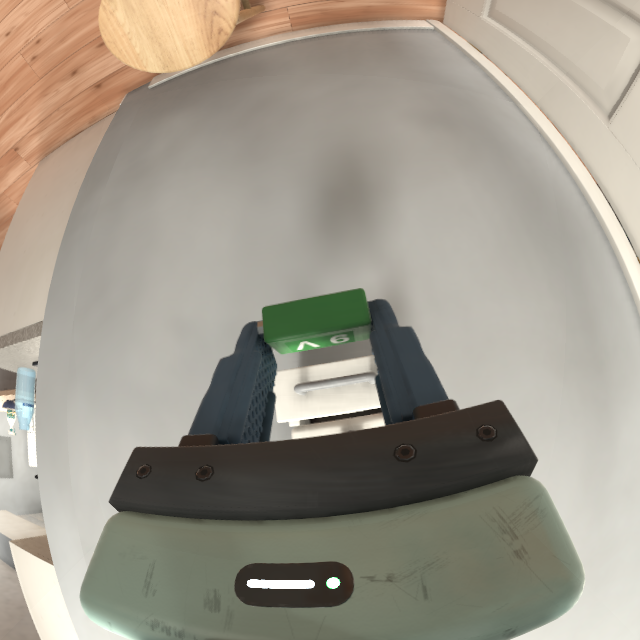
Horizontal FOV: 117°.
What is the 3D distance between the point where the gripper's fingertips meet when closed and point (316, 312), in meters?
0.025

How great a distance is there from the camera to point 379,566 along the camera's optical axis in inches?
1.45

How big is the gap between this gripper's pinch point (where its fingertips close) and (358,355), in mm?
227

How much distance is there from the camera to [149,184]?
0.543 m

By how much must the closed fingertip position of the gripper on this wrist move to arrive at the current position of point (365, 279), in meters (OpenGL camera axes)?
(0.060, 0.060, -0.250)

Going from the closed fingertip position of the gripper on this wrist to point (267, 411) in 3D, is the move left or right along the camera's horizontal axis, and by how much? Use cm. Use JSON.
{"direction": "left", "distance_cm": 2.1}

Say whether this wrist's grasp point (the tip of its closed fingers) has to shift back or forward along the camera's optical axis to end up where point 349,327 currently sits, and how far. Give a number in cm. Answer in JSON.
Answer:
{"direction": "back", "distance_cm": 2.6}

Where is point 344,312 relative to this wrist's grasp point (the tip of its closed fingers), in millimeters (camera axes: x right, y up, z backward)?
(10, 11, 24)

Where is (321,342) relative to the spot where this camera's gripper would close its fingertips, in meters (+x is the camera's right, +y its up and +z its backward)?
(0.001, -0.003, 0.013)

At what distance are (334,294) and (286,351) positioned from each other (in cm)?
3.8

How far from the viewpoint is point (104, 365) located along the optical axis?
0.420 metres

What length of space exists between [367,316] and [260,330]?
0.154 ft

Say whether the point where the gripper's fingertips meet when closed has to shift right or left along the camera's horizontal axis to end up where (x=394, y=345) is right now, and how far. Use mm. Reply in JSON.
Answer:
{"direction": "right", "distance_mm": 26}

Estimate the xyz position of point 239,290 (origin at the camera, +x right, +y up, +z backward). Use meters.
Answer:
(-0.112, 0.041, -0.425)

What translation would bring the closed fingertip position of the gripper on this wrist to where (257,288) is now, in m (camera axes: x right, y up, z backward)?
(-0.085, 0.051, -0.268)

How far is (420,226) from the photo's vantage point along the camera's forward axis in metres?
0.419

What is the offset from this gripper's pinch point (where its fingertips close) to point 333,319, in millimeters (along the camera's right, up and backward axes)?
(6, 8, 25)

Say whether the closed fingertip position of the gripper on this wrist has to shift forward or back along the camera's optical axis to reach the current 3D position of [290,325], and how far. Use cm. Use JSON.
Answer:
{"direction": "back", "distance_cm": 2.3}

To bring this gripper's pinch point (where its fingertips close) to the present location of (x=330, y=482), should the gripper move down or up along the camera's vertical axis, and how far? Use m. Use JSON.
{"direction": "down", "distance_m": 0.023}

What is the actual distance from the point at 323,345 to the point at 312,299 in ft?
0.081
